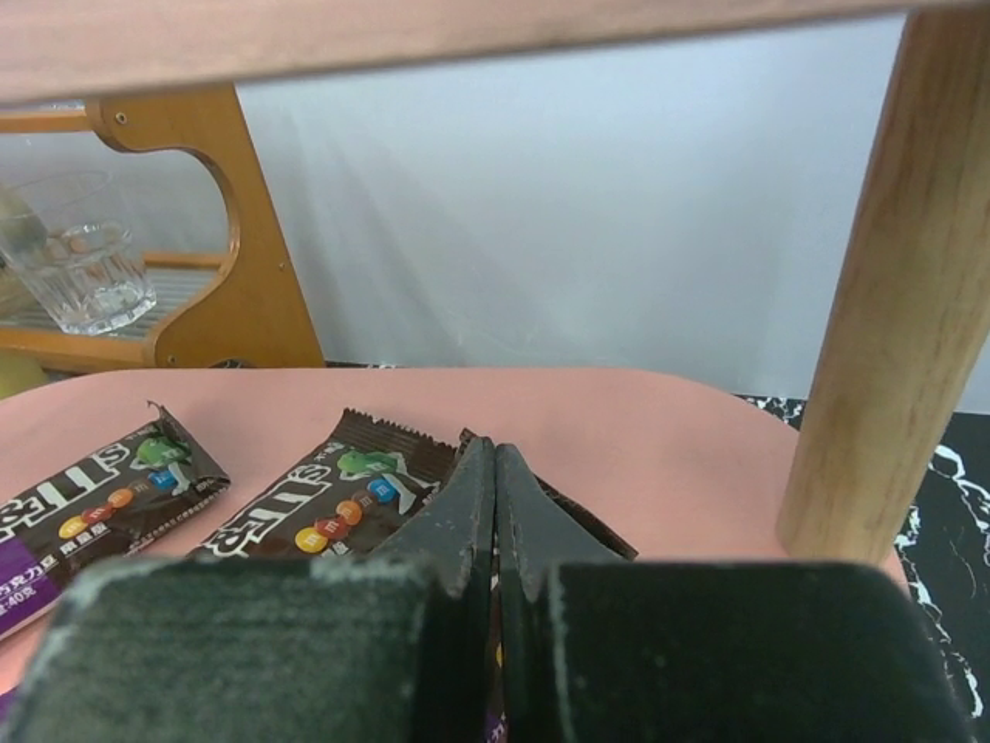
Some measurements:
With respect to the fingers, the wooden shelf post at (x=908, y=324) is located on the right.
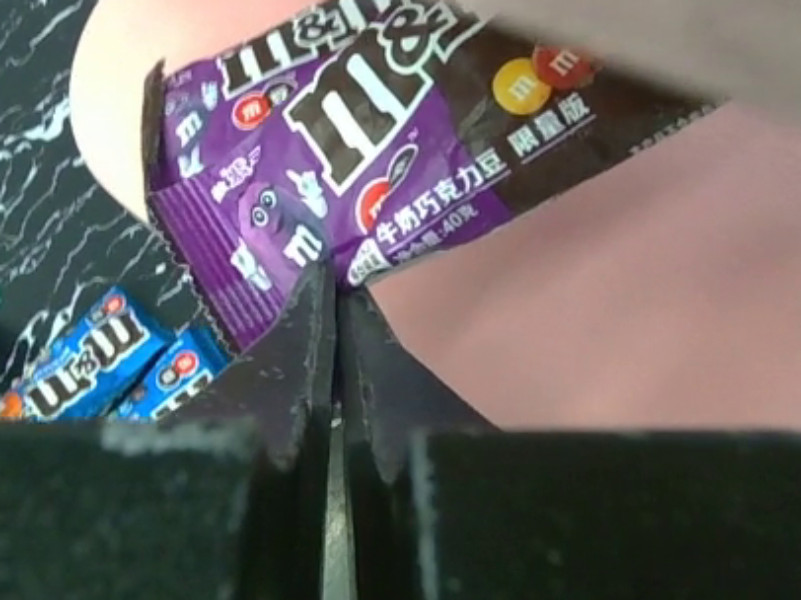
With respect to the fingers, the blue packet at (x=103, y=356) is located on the left.
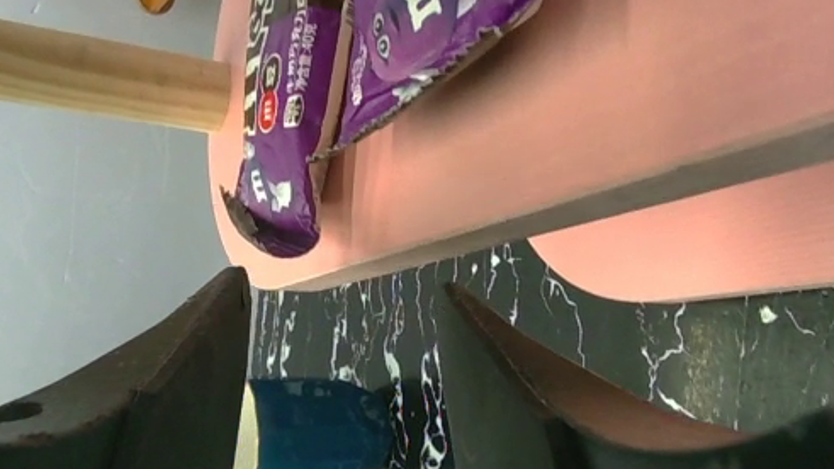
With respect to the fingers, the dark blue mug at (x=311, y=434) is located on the left.
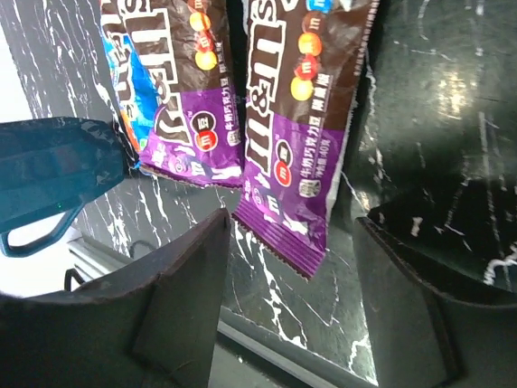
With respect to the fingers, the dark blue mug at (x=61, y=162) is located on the left.
